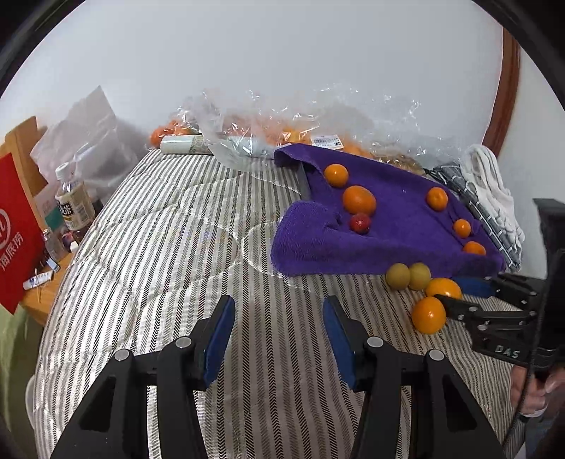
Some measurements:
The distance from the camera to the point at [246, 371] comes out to 12 centimetres.
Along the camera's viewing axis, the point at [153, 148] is 31 centimetres out.
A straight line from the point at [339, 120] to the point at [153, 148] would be 35 centimetres long.
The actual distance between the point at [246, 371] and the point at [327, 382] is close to 5 centimetres.
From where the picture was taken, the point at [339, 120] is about 36 centimetres away.
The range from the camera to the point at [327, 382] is 12 centimetres.
